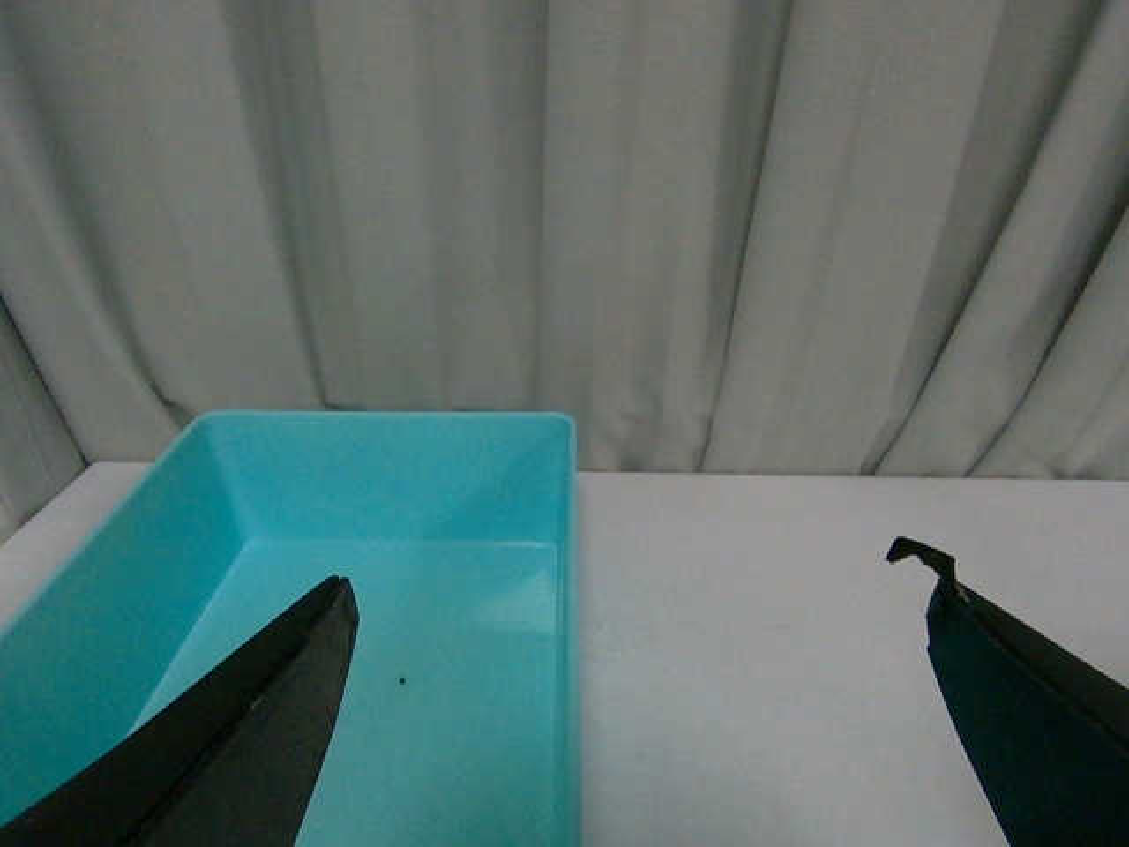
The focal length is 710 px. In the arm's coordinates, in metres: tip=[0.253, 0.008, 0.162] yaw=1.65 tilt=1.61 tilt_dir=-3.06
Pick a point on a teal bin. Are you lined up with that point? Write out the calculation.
Teal bin: at (568, 583)
Spot straight below the gripper: below the image
Offset right in the image ≈ -0.003 m
Offset up in the image ≈ 0.187 m
Image right, in the arm's axes = (cos(yaw), sin(yaw)) = (cos(1.65), sin(1.65)) = (-0.079, 0.997)
Image up, in the arm's axes = (-sin(yaw), cos(yaw)) = (-0.997, -0.079)
Move = offset right · image right + offset up · image up = -0.003 · (-0.079, 0.997) + 0.187 · (-0.997, -0.079) = (-0.186, -0.018) m
Goal = tip + move = (0.253, 0.008) + (-0.186, -0.018) = (0.067, -0.010) m
Distance to move = √((-0.186)² + (-0.018)²) = 0.187 m
Lined up (within 0.02 m)? 0.187 ≥ 0.02, so no
